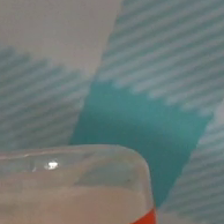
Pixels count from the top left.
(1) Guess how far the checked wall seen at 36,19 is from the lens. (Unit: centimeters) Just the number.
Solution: 31
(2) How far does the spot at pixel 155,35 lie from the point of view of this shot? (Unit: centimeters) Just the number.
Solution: 31
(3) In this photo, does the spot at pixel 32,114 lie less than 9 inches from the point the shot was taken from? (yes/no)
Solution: no
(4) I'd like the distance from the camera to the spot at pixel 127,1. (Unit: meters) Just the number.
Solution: 0.31
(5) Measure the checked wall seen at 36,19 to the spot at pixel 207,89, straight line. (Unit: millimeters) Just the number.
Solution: 125
